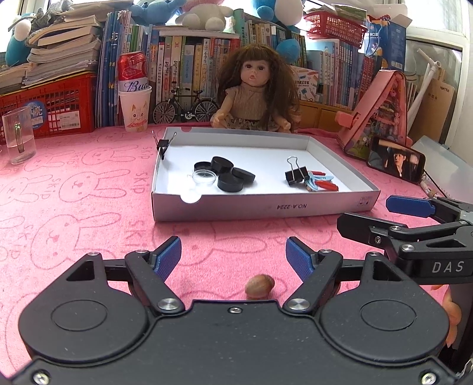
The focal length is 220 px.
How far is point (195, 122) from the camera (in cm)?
54.1
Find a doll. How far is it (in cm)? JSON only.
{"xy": [257, 94], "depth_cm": 47.7}
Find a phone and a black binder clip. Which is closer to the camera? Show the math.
Phone: pixel (391, 158), depth: about 43.4 cm
Black binder clip: pixel (299, 174), depth: about 32.2 cm
Compare the depths: 32.2 < 43.4
Closer: black binder clip
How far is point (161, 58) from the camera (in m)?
0.466
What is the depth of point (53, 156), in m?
0.320
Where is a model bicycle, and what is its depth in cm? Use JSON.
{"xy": [202, 108], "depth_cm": 54.5}
